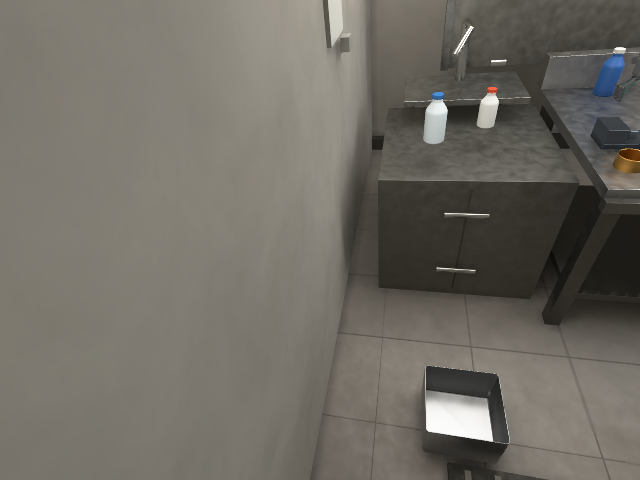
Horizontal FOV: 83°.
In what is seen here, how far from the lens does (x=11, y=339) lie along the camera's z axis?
1.012ft

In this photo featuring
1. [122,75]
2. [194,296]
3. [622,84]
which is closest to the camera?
[122,75]

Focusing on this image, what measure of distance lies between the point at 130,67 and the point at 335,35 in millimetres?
1253

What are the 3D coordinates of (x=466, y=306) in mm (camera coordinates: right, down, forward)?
(834, 379, 2052)

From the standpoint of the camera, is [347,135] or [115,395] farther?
[347,135]

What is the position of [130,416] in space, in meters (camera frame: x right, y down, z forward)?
(-0.238, 0.222, 0.453)

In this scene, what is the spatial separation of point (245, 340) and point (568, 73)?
7.285 ft

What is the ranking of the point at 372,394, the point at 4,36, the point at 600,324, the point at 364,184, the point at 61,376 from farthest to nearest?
1. the point at 364,184
2. the point at 600,324
3. the point at 372,394
4. the point at 61,376
5. the point at 4,36

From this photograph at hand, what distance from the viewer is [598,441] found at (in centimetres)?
148.6

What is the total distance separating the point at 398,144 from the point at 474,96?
1.659 ft

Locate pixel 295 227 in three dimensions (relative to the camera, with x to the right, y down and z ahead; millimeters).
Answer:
(-76, -39, 1118)

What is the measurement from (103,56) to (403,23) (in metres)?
3.003

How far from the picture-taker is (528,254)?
6.010ft

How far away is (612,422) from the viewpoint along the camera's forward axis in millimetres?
1533

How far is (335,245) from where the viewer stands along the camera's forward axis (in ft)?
5.968

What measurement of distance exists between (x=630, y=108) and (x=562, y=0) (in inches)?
33.23

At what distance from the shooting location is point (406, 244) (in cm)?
194.7

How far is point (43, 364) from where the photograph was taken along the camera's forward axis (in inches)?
13.29

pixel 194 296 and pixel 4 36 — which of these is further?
pixel 194 296

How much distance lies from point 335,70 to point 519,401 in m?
1.708

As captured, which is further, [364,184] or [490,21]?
[364,184]

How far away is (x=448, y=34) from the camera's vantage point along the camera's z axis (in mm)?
2298

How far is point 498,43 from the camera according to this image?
7.585 feet
